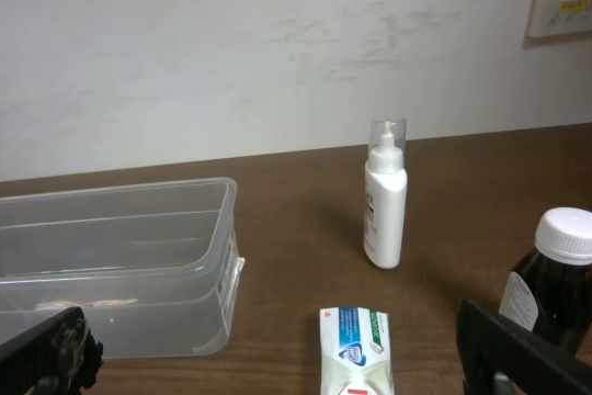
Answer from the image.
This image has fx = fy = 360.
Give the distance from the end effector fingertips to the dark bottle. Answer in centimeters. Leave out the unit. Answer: 21.0
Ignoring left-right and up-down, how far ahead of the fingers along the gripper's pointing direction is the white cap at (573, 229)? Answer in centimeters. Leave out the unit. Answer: 9.6
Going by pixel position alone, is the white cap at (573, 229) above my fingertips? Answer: Yep
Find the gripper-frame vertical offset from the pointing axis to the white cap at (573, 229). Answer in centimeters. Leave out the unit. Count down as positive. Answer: 2.5
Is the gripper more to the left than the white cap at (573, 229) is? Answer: Yep
